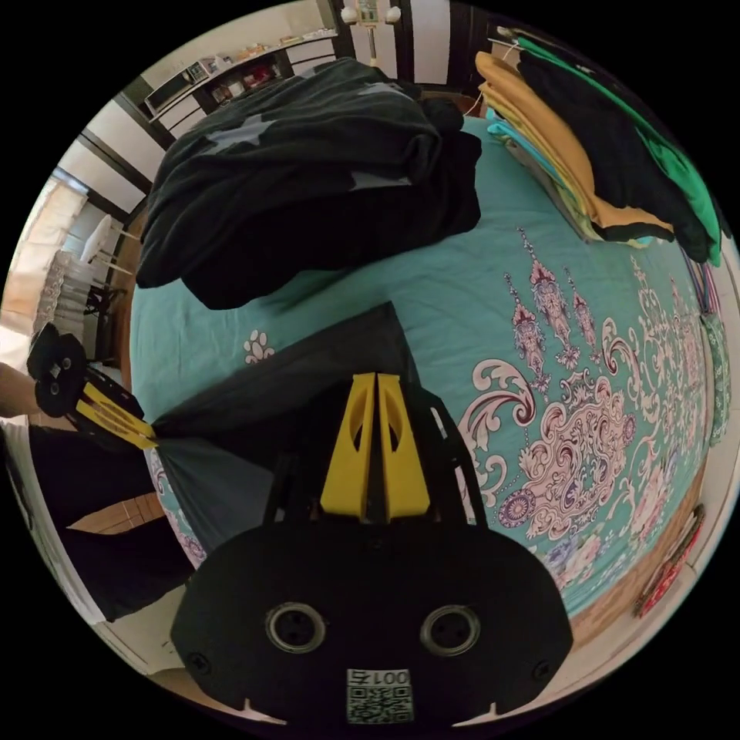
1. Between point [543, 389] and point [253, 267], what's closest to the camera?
point [253, 267]
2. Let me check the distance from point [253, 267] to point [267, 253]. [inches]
0.8 in
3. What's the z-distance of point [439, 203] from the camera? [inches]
6.6 in
